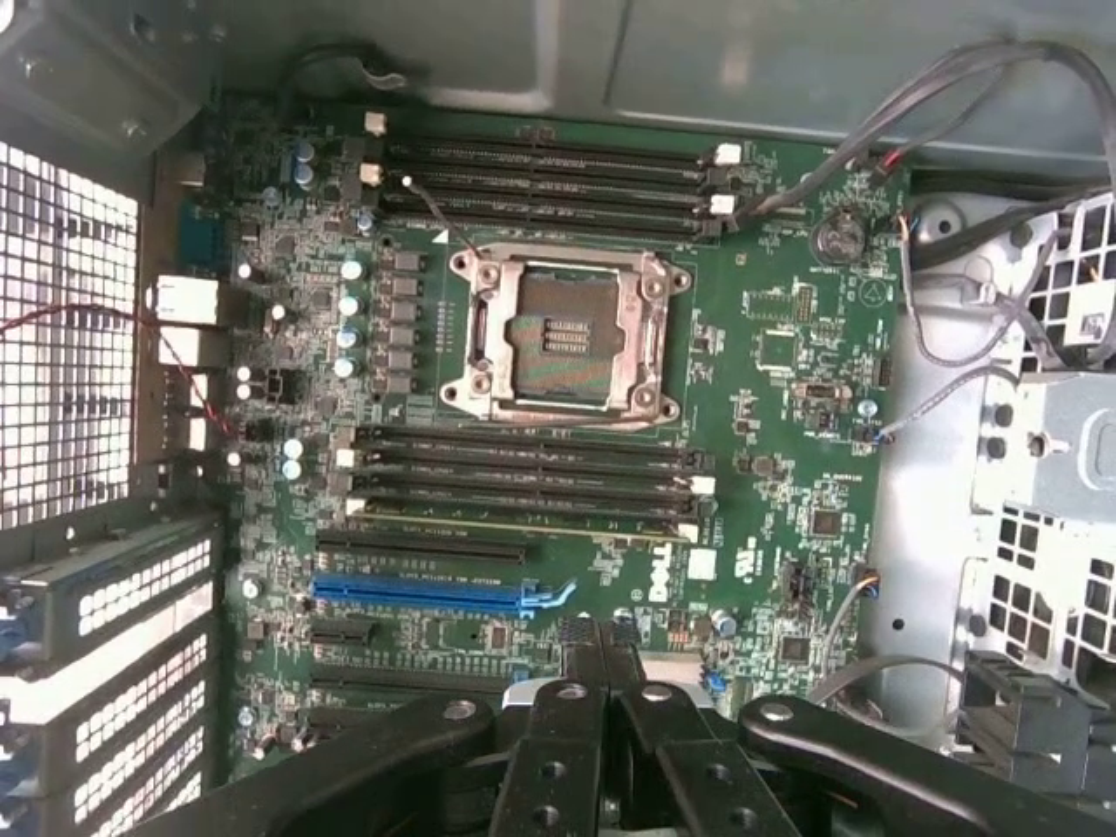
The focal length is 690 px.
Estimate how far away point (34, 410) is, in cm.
21.1
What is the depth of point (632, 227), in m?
0.292
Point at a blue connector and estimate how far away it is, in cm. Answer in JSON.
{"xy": [438, 595], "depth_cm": 29.6}
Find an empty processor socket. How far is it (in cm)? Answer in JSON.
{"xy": [562, 333], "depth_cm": 29.5}
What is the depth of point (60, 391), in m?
0.221
